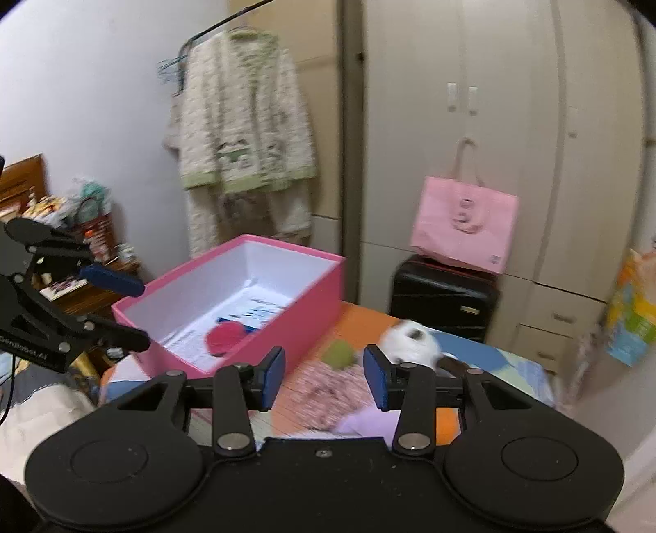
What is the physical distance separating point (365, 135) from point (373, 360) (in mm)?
1081

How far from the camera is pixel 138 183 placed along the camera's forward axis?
128.0 centimetres

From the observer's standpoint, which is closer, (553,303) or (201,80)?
(201,80)

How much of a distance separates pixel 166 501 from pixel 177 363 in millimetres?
264

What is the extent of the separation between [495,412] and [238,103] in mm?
1136

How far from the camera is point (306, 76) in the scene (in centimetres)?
110.3

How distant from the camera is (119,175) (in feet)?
3.88

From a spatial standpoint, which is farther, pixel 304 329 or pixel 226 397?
pixel 304 329

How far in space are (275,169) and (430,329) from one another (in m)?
0.91

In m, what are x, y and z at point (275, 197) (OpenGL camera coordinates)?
(-0.213, 0.388, -1.318)

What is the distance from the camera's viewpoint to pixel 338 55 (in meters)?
1.00

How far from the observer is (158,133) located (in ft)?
4.14

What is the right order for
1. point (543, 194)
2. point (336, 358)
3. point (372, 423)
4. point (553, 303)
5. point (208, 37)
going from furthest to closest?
point (208, 37) > point (553, 303) > point (543, 194) > point (336, 358) > point (372, 423)

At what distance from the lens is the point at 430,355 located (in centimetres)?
35.1

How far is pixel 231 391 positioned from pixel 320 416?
10.23 inches

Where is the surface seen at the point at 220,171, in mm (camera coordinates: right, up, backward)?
(-360, 397, -979)

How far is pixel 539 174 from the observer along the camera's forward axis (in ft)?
2.50

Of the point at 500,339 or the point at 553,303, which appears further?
the point at 500,339

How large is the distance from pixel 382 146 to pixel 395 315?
1.972ft

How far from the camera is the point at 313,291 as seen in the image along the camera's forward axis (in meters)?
0.40

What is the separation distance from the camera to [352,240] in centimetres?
133.2

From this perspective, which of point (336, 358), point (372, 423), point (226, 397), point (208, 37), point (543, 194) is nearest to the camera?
point (226, 397)

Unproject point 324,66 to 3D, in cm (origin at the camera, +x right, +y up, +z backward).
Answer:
(0.5, 91.9, -104.7)
